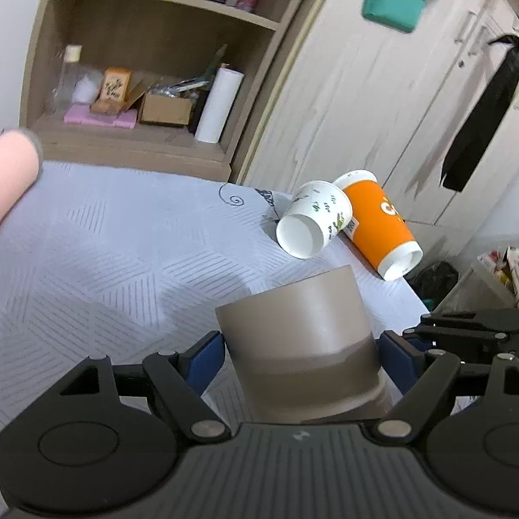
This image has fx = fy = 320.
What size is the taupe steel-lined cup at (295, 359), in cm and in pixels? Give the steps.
Physical span ≈ 6.3 cm
Edge pixels: (238, 378), (372, 335)
Span in pixels = √((372 − 238)² + (378 − 335)²) = 141 px
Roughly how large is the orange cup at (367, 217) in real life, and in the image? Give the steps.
Physical span ≈ 15.2 cm
Edge pixels: (341, 176), (405, 274)
Span in pixels = √((405 − 341)² + (274 − 176)²) = 117 px
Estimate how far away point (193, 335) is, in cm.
20.9
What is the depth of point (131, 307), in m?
0.201
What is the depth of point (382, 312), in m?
0.332
